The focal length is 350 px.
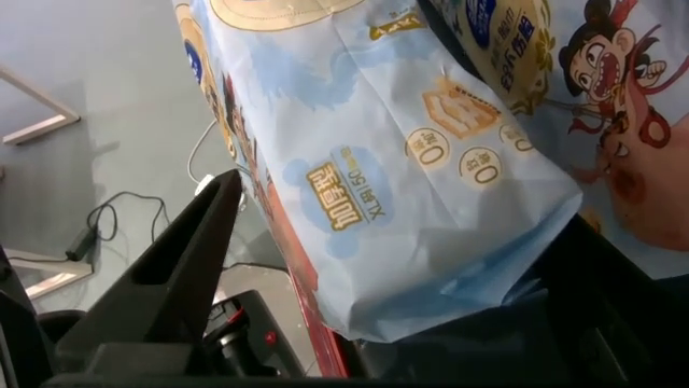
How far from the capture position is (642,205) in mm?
117

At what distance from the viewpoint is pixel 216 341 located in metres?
0.898

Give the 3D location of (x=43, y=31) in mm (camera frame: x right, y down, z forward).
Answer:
(-1514, -814, 1772)

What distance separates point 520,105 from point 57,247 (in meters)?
1.728

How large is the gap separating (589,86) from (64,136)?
1943mm

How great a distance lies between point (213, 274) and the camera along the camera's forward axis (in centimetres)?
9.7

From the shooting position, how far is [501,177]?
8.2cm

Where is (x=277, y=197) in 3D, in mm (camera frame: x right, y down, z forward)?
(-17, 1, 90)

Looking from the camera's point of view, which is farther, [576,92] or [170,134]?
[170,134]

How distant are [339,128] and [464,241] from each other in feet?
0.134

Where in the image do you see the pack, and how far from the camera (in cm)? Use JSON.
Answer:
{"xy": [431, 194], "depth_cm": 8.1}

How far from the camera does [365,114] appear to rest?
0.091 meters

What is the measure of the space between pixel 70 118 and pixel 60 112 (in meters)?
0.037

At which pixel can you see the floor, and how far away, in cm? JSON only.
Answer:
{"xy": [86, 54], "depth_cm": 163.6}

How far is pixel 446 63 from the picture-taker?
10.0 centimetres

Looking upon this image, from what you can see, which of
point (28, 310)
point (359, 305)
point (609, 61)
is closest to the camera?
point (359, 305)

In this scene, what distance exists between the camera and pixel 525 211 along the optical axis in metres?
0.081

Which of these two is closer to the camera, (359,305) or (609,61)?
(359,305)

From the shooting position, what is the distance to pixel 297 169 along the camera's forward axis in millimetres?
89
